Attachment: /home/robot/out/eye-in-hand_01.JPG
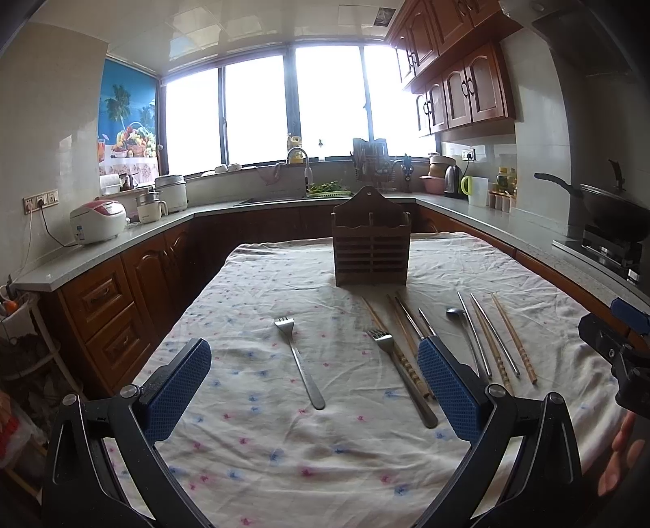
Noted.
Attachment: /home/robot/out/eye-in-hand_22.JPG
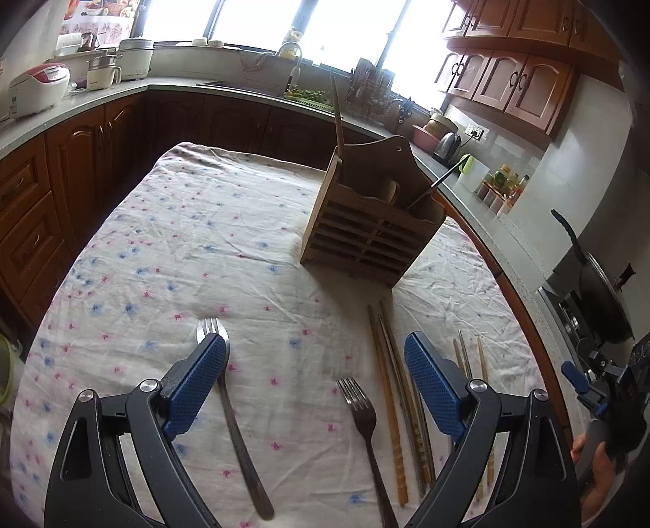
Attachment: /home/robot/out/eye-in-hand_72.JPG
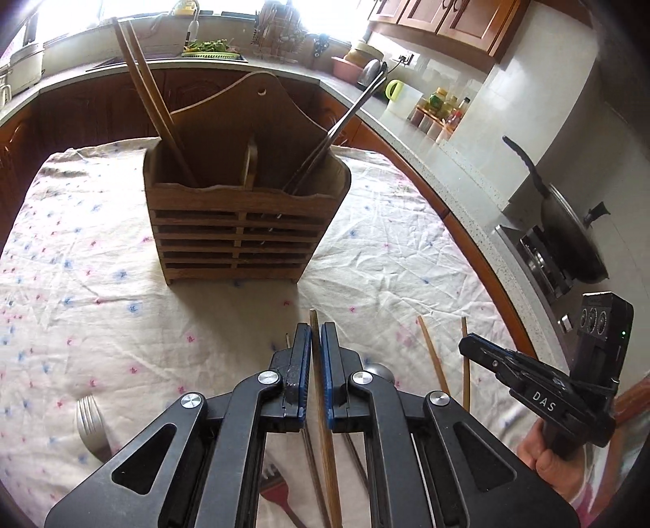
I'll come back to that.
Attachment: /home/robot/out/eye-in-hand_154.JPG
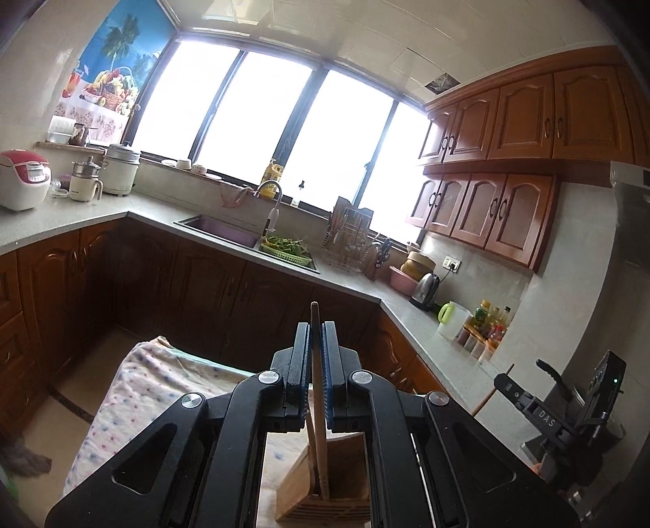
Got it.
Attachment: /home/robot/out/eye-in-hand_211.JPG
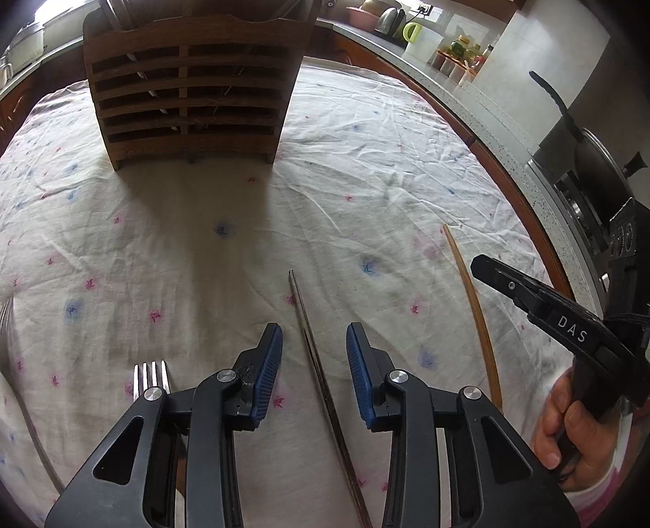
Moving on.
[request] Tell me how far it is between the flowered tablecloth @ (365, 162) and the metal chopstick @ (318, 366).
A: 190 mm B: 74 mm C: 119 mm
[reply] A: 190 mm
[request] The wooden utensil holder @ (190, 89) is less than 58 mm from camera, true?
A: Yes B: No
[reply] B: No
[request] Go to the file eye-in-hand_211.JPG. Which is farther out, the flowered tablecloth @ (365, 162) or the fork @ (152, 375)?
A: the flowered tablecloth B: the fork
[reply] A: the flowered tablecloth
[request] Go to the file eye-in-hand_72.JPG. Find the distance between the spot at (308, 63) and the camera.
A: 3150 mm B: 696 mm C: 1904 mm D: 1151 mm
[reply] D: 1151 mm
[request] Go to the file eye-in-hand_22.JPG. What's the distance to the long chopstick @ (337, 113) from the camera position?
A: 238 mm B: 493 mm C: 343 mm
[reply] A: 238 mm
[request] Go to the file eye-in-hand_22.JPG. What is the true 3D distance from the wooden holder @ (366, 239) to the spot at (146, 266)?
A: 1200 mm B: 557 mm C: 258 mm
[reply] C: 258 mm
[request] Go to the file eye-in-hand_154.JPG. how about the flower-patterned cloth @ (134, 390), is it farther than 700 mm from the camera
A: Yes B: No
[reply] B: No
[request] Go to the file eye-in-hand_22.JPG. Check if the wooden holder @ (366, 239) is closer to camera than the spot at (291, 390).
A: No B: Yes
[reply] A: No
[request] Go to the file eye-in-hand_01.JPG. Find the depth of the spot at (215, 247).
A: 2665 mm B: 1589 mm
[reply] B: 1589 mm
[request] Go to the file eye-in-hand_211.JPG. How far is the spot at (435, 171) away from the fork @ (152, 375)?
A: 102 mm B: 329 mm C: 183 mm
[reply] B: 329 mm
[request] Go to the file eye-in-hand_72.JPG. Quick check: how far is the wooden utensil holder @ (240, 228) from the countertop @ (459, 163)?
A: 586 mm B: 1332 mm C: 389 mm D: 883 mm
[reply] D: 883 mm
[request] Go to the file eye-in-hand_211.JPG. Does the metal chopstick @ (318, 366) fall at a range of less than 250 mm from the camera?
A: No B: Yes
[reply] B: Yes
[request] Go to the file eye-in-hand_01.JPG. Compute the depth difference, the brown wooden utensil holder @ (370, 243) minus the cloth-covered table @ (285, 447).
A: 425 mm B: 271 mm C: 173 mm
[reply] B: 271 mm
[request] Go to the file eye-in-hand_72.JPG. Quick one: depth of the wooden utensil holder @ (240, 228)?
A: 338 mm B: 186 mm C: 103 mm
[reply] B: 186 mm
